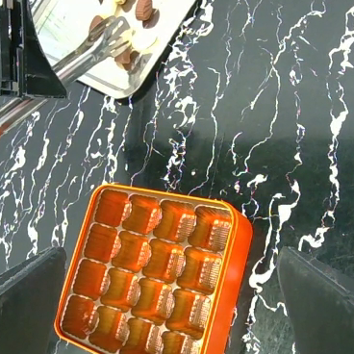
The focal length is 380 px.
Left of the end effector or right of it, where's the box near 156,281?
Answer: left
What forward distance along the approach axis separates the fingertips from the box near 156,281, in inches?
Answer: 5.0 in
